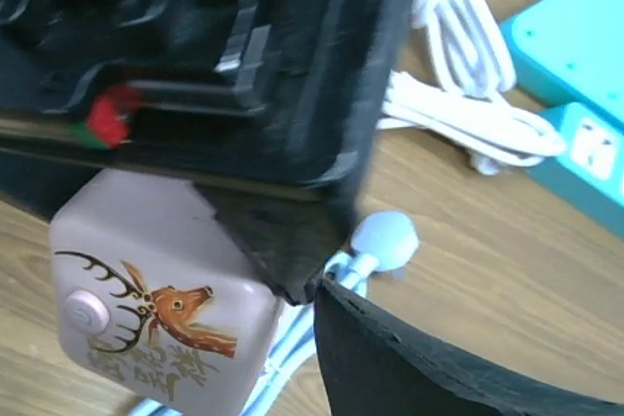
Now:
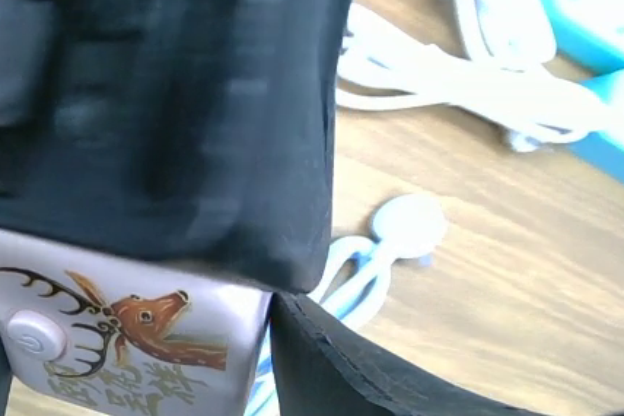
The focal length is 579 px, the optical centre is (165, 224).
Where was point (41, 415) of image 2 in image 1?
out of view
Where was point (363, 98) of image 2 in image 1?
hidden
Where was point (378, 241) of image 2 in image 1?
[355, 255]
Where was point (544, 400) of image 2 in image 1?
hidden
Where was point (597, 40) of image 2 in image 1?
[550, 74]
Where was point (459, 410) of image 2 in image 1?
on the gripper
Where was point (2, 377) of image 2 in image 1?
on the gripper
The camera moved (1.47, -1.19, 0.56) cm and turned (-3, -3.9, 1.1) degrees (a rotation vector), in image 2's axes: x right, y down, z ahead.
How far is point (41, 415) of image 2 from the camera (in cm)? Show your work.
Same point in image 1: out of view, so can't triangulate
Depth ≈ 29.3 cm
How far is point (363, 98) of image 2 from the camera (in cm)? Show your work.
Same point in image 1: hidden, so can't triangulate
Depth ≈ 33.4 cm
